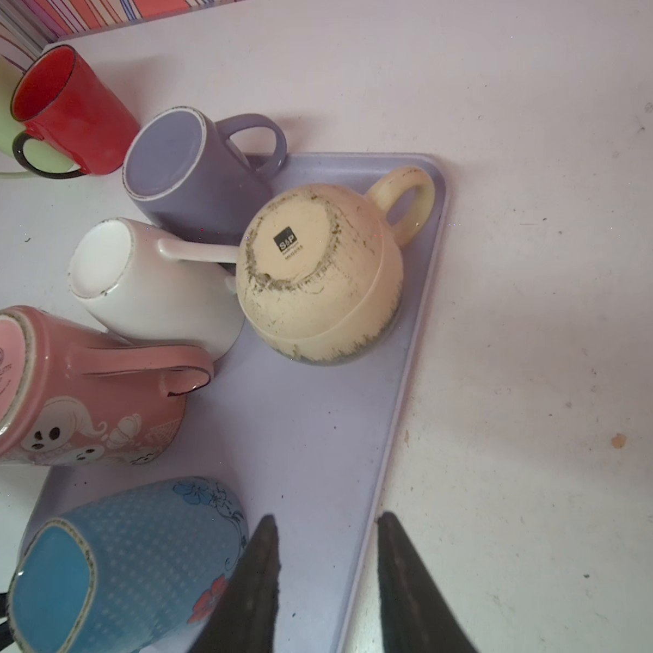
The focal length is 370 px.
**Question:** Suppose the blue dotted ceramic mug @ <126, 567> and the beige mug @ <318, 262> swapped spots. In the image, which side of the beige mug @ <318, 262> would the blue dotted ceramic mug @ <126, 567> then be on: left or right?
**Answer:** right

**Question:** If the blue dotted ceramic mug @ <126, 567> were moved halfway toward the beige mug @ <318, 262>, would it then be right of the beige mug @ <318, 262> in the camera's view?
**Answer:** no

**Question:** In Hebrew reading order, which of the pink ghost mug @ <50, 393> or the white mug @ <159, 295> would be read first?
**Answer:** the white mug

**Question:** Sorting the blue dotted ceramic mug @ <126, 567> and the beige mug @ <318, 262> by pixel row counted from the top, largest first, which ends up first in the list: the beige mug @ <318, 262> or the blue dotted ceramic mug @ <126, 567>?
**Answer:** the blue dotted ceramic mug

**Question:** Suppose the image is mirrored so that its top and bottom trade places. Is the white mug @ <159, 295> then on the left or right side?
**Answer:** left

